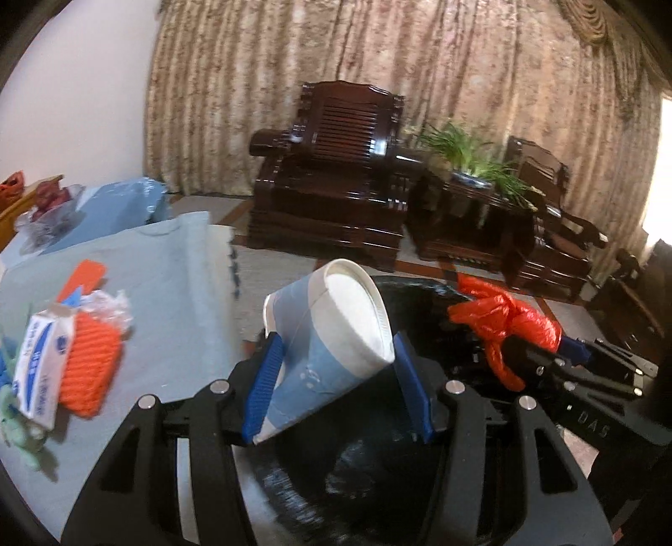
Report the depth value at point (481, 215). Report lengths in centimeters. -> approximately 187.8 cm
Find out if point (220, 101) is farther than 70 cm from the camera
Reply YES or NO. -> YES
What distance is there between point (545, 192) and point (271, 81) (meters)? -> approximately 2.405 m
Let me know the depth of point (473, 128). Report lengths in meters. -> approximately 1.539 m
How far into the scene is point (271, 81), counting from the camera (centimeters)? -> approximately 154.0 cm
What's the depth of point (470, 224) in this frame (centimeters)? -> approximately 188.8 cm
